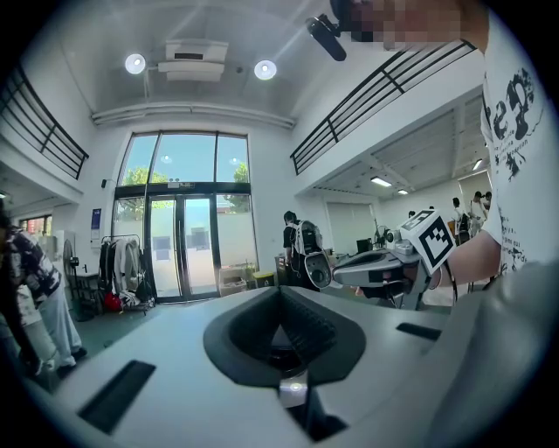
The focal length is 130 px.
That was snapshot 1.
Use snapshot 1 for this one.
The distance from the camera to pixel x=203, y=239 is 10 ft.
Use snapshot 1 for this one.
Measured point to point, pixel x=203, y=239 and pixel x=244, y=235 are 3 ft apart.
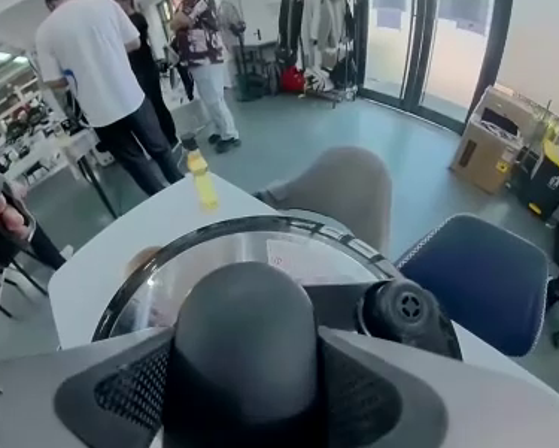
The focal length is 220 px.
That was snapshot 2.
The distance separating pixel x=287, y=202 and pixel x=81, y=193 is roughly 9 ft.
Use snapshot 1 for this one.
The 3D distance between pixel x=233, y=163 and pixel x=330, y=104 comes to 11 ft.
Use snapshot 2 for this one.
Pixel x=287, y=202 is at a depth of 3 ft.
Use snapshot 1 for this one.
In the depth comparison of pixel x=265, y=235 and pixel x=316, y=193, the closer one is pixel x=265, y=235.
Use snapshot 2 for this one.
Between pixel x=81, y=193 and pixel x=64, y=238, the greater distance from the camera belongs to pixel x=81, y=193.
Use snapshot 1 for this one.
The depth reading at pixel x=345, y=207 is 17 ft.
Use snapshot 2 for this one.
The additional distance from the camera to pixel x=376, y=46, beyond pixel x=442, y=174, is 2 ft.
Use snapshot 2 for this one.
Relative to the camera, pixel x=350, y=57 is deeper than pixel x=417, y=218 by 3 ft.
